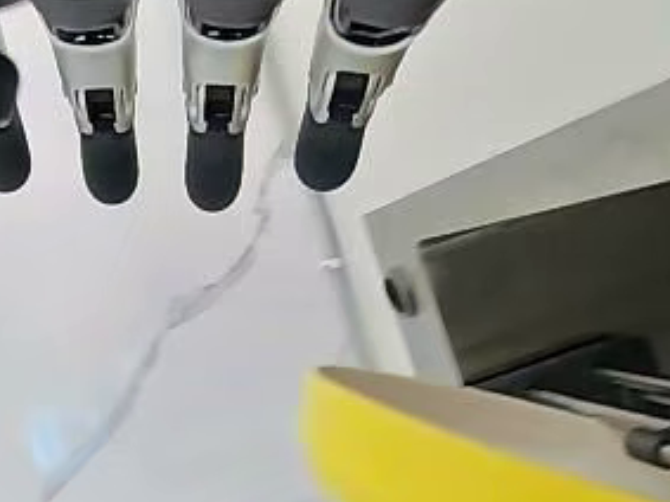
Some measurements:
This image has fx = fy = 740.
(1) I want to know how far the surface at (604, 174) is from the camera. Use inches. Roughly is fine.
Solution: Approximately 11 inches.
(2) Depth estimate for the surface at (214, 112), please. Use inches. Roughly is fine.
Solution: Approximately 6 inches.
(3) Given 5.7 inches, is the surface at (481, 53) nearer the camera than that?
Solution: Nope.
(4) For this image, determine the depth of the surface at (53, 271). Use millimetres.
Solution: Approximately 522 millimetres.
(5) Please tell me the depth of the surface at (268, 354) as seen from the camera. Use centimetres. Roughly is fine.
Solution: Approximately 56 centimetres.
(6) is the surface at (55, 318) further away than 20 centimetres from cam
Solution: Yep.
